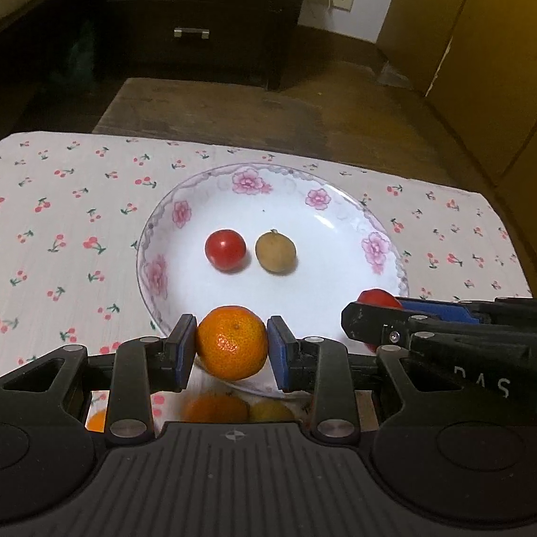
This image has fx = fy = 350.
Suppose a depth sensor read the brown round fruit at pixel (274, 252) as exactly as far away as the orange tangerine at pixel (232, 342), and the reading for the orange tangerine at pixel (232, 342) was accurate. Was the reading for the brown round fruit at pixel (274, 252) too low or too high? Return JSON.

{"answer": "too low"}

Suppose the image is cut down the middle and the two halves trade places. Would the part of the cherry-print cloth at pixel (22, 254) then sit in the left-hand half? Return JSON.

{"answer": "no"}

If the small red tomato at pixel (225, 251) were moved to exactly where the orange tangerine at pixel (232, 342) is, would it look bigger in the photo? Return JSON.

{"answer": "yes"}

